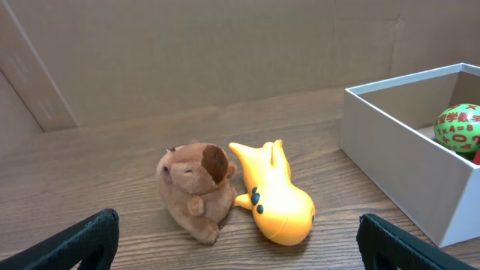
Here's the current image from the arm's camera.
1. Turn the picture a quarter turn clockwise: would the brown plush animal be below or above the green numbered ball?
above
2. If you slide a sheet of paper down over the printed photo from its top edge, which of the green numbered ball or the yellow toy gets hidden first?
the green numbered ball
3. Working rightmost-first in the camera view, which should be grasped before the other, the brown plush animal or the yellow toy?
the yellow toy
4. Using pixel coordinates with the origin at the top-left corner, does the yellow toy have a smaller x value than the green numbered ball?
yes
